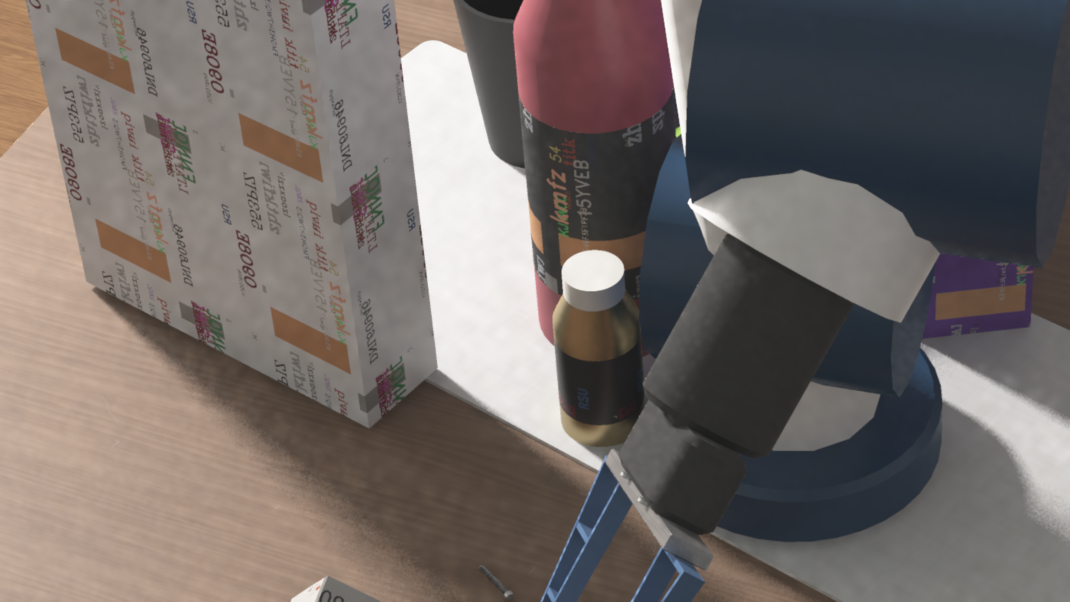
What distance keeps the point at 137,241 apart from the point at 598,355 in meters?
0.263

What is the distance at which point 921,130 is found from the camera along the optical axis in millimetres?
1005

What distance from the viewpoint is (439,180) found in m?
1.702

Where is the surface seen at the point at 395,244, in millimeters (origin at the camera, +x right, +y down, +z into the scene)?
(-68, -28, 1512)

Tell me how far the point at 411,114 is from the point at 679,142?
1.114ft

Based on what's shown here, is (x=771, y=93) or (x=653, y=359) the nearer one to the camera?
(x=771, y=93)

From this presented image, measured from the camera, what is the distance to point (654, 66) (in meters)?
1.474

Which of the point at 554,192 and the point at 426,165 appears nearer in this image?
the point at 554,192

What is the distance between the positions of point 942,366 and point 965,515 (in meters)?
0.106

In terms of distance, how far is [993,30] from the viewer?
1.001 meters

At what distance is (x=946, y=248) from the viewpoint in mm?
1047

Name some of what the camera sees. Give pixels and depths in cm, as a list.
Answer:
- bolt (497, 584): 147.0 cm

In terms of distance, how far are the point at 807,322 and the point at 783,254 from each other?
0.106 ft

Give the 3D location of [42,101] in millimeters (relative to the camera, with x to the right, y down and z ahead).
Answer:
(-533, -215, 3343)

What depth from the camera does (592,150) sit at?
1490mm

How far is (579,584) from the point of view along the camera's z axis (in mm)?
1123

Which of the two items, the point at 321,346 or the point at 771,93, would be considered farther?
the point at 321,346

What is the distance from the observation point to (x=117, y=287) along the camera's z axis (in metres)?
1.639
